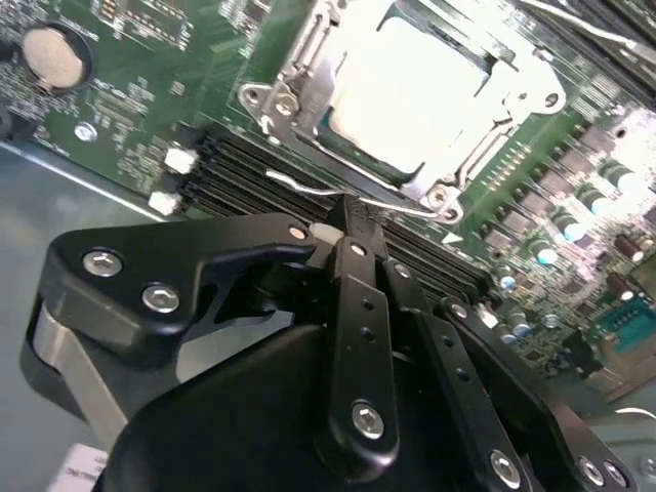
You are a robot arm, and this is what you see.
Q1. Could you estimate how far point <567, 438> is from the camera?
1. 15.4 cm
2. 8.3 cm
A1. 2. 8.3 cm

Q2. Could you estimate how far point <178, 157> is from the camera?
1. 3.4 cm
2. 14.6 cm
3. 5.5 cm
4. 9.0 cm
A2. 2. 14.6 cm

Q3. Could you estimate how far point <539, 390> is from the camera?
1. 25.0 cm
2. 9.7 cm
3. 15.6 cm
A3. 2. 9.7 cm

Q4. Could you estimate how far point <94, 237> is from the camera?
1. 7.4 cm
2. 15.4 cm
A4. 1. 7.4 cm

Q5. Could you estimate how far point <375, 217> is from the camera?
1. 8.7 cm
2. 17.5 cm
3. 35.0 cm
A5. 2. 17.5 cm

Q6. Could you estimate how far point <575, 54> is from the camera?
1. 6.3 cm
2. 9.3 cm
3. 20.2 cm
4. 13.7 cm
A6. 4. 13.7 cm

